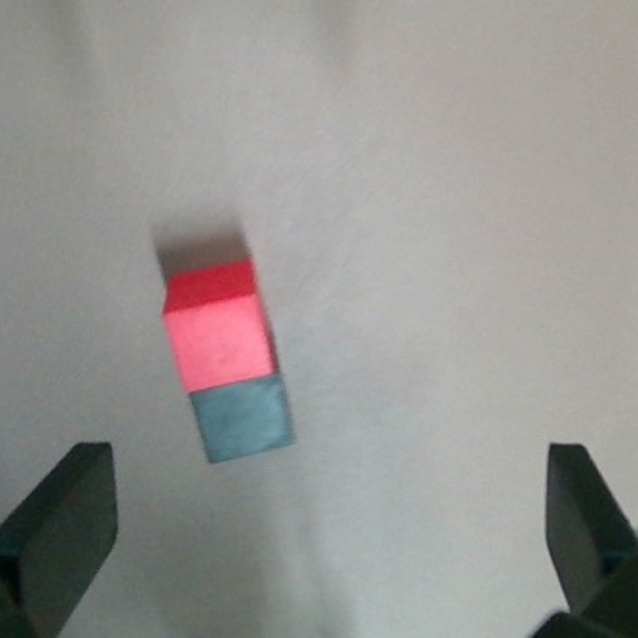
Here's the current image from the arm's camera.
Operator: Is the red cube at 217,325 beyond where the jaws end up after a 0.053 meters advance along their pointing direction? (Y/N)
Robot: Y.
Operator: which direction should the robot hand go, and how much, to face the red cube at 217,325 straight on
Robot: 0.044 meters to the left, 0.015 meters up.
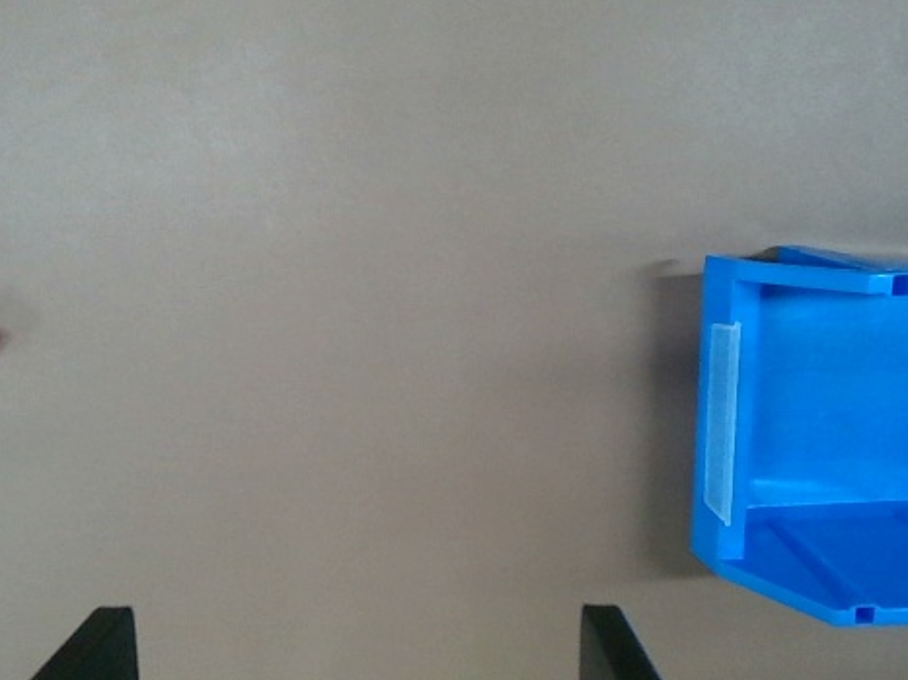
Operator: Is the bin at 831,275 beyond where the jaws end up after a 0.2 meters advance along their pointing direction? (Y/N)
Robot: Y.
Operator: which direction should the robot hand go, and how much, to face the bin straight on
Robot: 0.272 meters to the right, 0.094 meters up.
